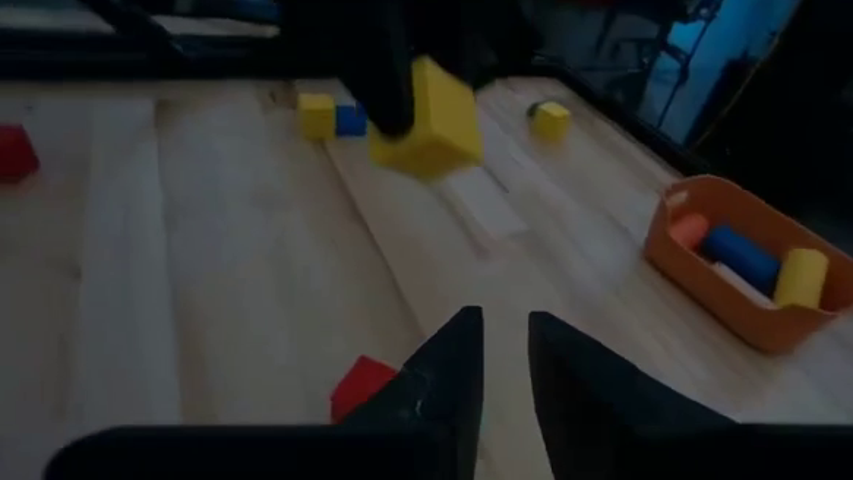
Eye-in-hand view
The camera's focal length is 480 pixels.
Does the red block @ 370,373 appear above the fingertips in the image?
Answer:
no
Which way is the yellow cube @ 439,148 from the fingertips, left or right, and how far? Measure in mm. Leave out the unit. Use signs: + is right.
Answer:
-20
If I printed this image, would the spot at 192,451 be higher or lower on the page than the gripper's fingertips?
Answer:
lower
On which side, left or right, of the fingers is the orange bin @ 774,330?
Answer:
right
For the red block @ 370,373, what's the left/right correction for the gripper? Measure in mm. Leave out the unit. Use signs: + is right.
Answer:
-60
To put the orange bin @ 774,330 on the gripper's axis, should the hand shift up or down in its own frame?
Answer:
down
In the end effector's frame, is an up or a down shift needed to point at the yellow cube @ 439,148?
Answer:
up
